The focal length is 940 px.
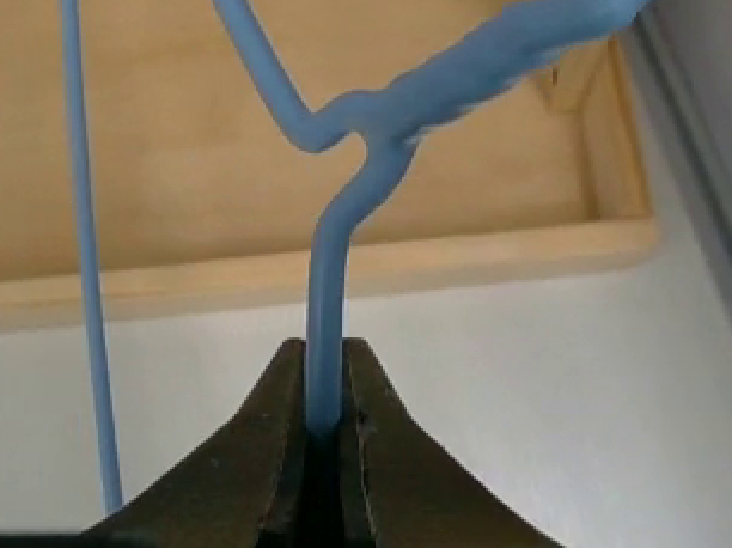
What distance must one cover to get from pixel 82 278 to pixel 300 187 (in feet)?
0.429

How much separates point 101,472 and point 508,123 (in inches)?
11.69

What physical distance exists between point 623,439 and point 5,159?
0.381 m

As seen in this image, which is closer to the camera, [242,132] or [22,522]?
[22,522]

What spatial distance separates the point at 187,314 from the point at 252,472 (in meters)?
0.437

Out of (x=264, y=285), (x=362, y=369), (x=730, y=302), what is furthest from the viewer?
(x=730, y=302)

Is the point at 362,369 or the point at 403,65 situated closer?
the point at 362,369

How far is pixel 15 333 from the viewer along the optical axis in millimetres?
521

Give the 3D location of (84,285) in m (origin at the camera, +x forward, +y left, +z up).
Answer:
(0.477, 0.144, -0.006)

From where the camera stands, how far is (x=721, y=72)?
54.4 centimetres

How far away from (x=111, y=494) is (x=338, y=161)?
0.219m

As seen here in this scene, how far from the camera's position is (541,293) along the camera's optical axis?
52.0cm

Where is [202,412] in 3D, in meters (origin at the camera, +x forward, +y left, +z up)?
(0.508, 0.089, -0.074)

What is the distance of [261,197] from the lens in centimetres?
53.1

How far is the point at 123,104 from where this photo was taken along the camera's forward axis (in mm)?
548

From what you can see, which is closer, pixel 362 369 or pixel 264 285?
pixel 362 369

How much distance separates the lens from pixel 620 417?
502 mm

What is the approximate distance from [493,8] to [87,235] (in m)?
0.273

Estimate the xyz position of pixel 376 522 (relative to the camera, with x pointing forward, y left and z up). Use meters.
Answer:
(0.081, -0.001, -0.021)

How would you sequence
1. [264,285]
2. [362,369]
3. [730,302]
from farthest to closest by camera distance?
[730,302], [264,285], [362,369]

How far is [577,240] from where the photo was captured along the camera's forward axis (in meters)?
0.477

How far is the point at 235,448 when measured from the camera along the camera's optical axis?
0.326ft

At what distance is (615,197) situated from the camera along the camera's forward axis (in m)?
0.498
